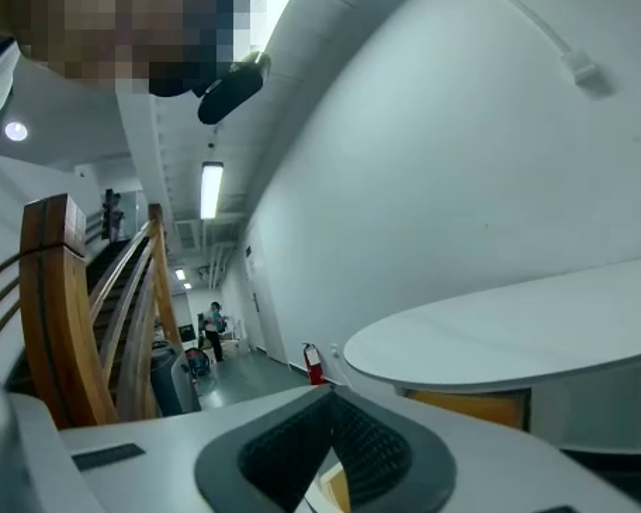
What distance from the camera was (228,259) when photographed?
4597 millimetres

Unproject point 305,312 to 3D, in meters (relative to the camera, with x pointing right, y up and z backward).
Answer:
(-0.138, -0.504, -1.867)

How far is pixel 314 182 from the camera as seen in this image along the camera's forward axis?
150.4 centimetres

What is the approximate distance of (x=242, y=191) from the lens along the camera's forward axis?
2.972 metres

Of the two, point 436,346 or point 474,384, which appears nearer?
point 474,384

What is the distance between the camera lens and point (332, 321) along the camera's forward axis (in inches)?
59.38

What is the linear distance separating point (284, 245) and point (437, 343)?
1.884 meters

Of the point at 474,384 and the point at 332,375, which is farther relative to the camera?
the point at 332,375

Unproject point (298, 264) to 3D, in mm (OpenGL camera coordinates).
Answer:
(-191, -72, -1861)

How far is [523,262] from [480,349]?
0.529 meters

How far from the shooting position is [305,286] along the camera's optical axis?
179.9 centimetres

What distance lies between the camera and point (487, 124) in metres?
0.554

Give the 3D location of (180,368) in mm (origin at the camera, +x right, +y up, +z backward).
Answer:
(-1219, -916, -1501)

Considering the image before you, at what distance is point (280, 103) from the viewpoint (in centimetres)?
171.6

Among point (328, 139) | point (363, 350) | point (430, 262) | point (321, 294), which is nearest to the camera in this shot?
point (363, 350)

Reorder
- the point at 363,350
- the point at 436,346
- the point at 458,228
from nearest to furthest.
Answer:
1. the point at 436,346
2. the point at 363,350
3. the point at 458,228

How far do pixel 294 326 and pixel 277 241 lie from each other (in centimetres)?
91.7

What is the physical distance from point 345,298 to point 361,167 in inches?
31.27

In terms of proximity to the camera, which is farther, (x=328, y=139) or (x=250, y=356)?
(x=250, y=356)

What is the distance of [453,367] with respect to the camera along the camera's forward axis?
0.665 feet

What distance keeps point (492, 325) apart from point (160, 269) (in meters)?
2.730

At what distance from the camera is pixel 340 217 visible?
4.262 feet

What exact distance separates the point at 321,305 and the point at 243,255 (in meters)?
2.388
